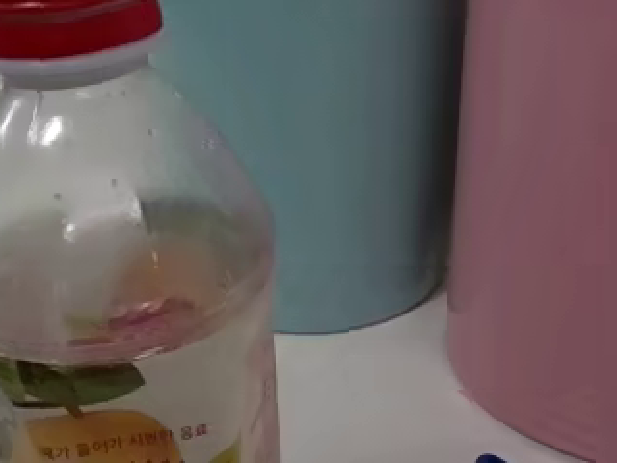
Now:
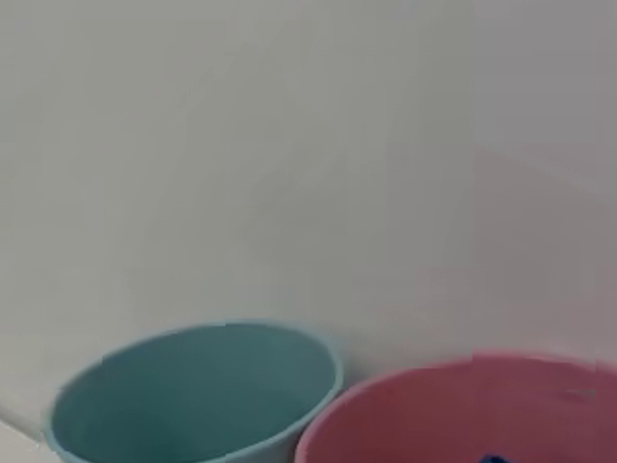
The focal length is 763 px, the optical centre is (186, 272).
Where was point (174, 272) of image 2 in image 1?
out of view
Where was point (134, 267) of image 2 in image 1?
out of view
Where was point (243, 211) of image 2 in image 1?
out of view
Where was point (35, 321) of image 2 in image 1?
out of view
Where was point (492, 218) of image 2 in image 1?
out of view
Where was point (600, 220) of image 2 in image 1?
out of view
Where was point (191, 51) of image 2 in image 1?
out of view
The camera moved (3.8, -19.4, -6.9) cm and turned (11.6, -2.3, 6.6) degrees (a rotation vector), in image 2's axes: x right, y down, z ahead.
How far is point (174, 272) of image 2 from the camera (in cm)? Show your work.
In image 1: out of view, so can't triangulate
Depth ≈ 56.7 cm
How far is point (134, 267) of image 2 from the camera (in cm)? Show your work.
In image 1: out of view, so can't triangulate
Depth ≈ 60.3 cm
